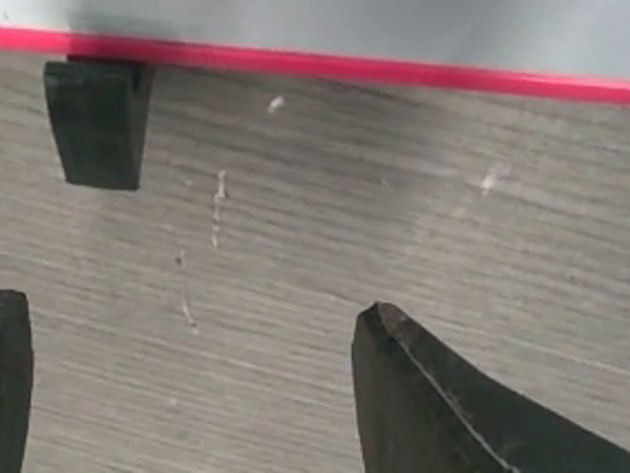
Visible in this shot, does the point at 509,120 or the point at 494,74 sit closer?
the point at 494,74

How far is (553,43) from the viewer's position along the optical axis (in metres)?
0.15

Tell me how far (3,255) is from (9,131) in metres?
0.03

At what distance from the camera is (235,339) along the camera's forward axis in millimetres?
207

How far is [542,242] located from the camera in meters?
0.20

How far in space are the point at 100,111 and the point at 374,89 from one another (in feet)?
0.18

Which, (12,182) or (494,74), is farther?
(12,182)

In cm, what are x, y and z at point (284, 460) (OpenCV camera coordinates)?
(-0.8, 5.1, 22.0)

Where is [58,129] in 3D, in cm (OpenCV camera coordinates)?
(-4.4, -1.8, 15.8)

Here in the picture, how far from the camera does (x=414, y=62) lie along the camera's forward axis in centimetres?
15.6

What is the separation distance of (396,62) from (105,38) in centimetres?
4.8

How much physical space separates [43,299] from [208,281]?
0.04 metres

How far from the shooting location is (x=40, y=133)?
0.19m

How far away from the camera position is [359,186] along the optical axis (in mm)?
192

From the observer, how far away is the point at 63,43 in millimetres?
155

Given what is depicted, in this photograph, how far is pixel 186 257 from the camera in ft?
0.65

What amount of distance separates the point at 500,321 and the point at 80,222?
90 millimetres

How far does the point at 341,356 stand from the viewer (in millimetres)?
208

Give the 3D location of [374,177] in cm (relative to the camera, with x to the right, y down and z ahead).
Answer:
(1.1, -1.2, 19.1)

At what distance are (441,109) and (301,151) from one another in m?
0.03
